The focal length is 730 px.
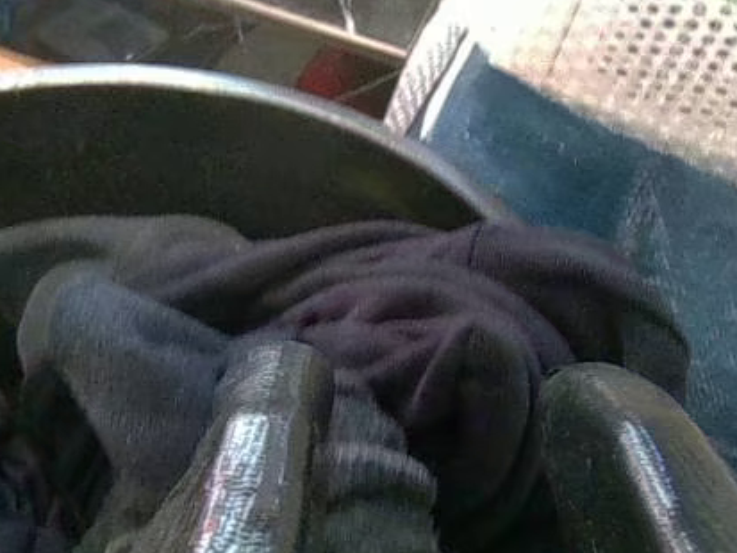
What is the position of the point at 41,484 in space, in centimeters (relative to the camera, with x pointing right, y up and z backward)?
(-11.4, -7.3, -25.0)

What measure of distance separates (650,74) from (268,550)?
27.1 centimetres

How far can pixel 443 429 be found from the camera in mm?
143

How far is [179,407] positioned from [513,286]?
8.2cm

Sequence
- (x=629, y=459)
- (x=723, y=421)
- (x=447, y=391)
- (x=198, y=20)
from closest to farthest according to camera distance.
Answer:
(x=629, y=459) < (x=447, y=391) < (x=723, y=421) < (x=198, y=20)

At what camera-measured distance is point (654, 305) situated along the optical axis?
0.164 m

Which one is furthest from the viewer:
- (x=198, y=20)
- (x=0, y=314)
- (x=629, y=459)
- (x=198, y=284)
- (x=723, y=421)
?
(x=198, y=20)

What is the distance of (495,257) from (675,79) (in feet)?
0.506

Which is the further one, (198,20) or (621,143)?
(198,20)

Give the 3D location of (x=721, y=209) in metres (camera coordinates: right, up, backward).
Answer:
(0.152, 0.029, -0.312)

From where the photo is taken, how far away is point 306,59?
455 millimetres

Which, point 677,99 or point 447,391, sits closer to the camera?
point 447,391

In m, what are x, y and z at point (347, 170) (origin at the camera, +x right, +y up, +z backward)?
(-0.008, 0.038, -0.266)

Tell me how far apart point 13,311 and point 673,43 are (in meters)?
0.265

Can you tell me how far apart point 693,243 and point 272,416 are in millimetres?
298

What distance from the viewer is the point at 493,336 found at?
0.140 m

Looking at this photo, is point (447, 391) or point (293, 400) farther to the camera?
point (447, 391)

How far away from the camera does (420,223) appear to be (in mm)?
263

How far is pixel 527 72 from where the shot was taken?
322 mm

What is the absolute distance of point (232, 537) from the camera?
6.1cm

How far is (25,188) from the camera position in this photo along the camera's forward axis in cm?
26.6

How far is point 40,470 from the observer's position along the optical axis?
255 mm

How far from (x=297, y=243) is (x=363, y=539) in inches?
4.95
